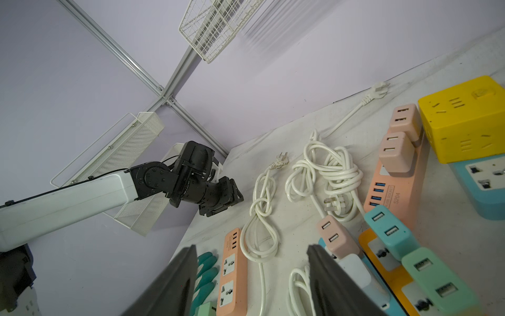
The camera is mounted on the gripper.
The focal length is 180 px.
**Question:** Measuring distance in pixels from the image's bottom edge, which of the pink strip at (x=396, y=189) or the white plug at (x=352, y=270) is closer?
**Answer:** the white plug

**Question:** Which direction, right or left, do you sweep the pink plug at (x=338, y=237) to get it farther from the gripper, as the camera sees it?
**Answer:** right

